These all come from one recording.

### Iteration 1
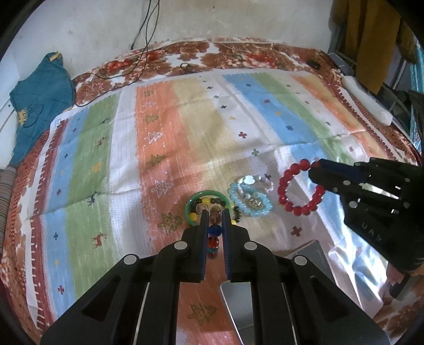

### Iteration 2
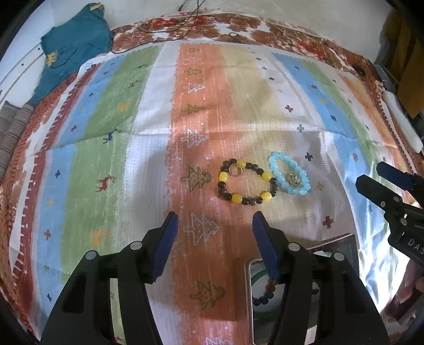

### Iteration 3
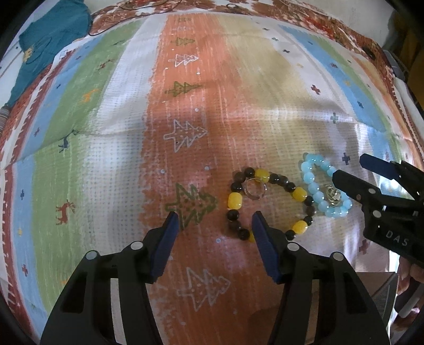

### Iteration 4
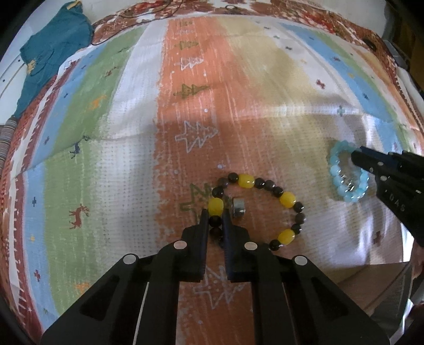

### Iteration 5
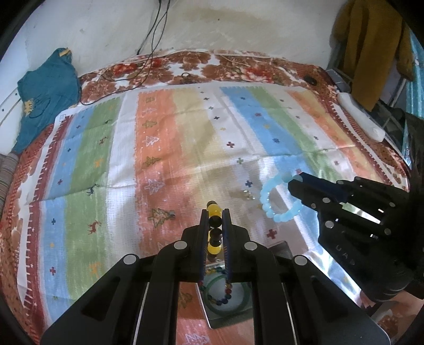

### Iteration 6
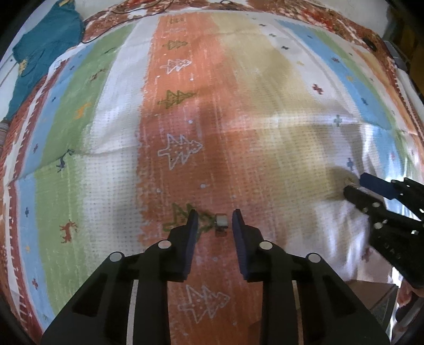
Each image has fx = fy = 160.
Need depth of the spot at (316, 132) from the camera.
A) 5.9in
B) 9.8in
A)
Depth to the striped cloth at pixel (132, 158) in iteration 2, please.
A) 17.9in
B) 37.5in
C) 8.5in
C)
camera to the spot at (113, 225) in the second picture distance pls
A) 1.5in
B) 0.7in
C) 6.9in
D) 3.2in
C)
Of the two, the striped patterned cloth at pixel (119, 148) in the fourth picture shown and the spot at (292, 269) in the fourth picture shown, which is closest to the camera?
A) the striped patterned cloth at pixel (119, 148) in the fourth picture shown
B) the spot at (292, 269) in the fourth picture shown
B)
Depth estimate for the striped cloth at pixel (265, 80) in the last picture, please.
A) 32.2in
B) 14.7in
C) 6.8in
C)
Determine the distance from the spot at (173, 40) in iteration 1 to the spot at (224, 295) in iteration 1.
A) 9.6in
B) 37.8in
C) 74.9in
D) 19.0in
B)
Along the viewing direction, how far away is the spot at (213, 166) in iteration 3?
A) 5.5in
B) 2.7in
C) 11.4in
A)
